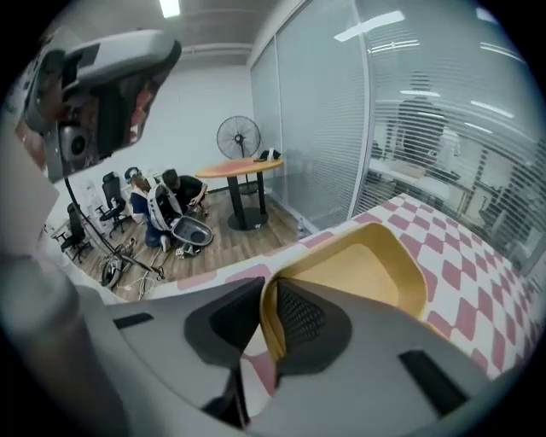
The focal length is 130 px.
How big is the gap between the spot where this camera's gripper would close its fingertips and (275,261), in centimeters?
13.2

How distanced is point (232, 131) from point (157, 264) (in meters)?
2.265

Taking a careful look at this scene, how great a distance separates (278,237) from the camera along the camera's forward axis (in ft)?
4.542

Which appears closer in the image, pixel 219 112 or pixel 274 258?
pixel 274 258

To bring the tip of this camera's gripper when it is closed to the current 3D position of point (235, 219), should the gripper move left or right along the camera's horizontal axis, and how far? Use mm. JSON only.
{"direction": "left", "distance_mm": 522}

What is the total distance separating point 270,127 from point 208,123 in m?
1.326

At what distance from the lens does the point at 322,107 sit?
767 mm

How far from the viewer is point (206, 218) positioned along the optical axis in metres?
1.778

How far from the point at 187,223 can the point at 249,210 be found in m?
0.871

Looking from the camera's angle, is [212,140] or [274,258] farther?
[212,140]

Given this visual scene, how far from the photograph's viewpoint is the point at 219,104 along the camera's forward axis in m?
1.845

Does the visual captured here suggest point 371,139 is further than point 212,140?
No

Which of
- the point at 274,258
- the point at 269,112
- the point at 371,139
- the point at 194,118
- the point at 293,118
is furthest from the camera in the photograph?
the point at 194,118

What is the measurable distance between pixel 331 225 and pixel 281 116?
1.348 m

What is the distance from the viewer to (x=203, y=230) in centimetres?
143.7

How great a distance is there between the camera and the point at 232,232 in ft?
4.909

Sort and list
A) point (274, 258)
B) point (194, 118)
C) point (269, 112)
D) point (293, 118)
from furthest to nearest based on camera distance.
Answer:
1. point (194, 118)
2. point (269, 112)
3. point (293, 118)
4. point (274, 258)

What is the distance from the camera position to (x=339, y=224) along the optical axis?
312mm

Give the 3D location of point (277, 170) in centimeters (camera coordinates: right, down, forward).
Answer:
(5.7, -65.4, 180.8)

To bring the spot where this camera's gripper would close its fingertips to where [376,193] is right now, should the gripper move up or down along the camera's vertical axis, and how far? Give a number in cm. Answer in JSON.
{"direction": "up", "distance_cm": 18.6}

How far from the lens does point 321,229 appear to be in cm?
126.1

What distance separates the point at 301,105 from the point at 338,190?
2.794 feet

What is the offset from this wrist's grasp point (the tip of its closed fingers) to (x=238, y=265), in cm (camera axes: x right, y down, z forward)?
(-5.9, 4.2, 12.1)

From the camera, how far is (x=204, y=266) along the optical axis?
3.524 ft

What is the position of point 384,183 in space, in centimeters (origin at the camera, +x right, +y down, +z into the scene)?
(62.9, -17.8, 58.8)

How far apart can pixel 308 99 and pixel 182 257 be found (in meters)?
1.933

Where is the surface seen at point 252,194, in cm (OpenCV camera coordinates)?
(-42.2, -41.1, 246.0)
